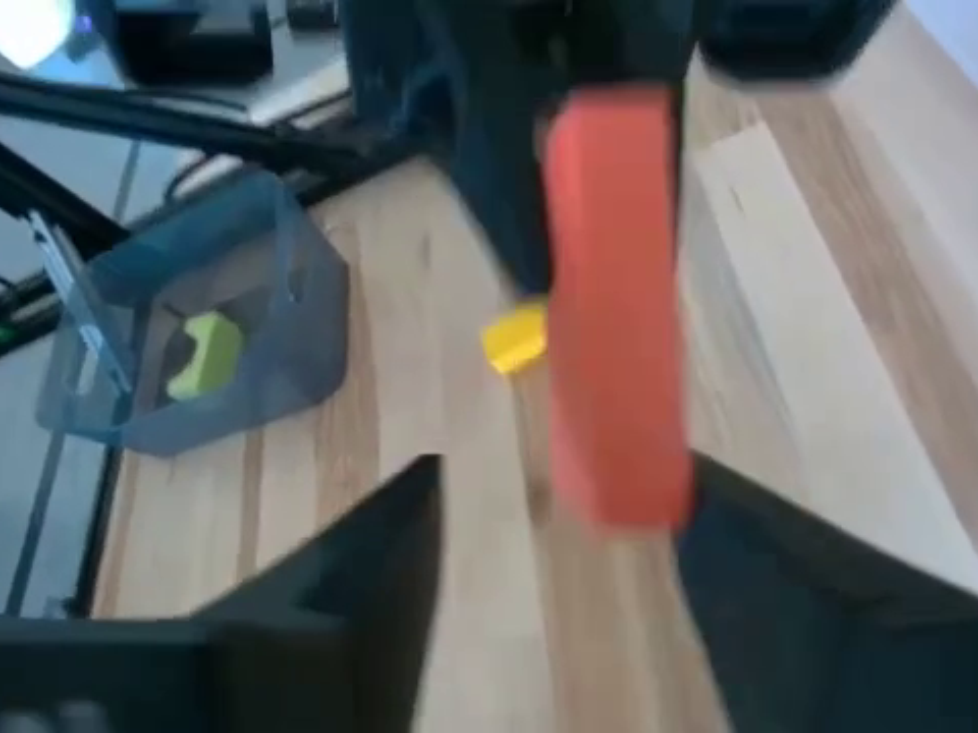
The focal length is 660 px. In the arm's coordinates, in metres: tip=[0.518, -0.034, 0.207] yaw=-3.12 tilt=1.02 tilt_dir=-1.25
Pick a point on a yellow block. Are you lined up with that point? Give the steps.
Yellow block: pixel (516, 334)
Spot straight below the gripper: (742, 680)
Gap right in the image ≈ -0.081 m
Gap up in the image ≈ 0.180 m
Image right, in the arm's axes = (cos(yaw), sin(yaw)) = (cos(-3.12), sin(-3.12)) = (-1.000, -0.022)
Image up, in the arm's axes = (-sin(yaw), cos(yaw)) = (0.022, -1.000)
Move = gap right × image right + gap up × image up = -0.081 × (-1.000, -0.022) + 0.180 × (0.022, -1.000) = (0.085, -0.178) m
Target = tip + move = (0.518, -0.034) + (0.085, -0.178) = (0.603, -0.212) m
Distance to move = √(0.085² + (-0.178)²) = 0.197 m
Lined up (within 0.02 m)? 0.197 ≥ 0.02, so no
